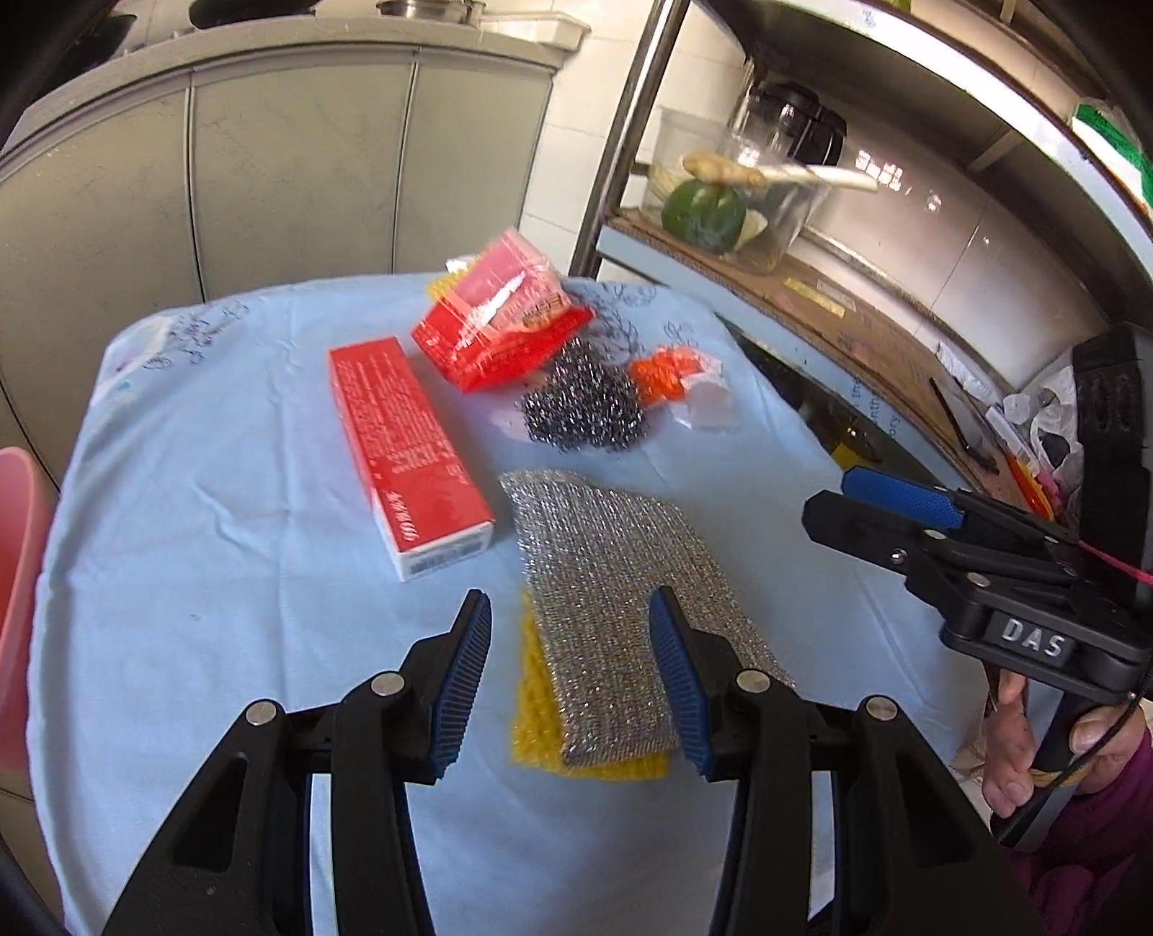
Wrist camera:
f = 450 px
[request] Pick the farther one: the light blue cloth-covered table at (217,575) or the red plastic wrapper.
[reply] red plastic wrapper
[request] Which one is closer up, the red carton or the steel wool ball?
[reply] red carton
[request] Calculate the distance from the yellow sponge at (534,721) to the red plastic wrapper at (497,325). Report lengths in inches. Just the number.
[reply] 7.6
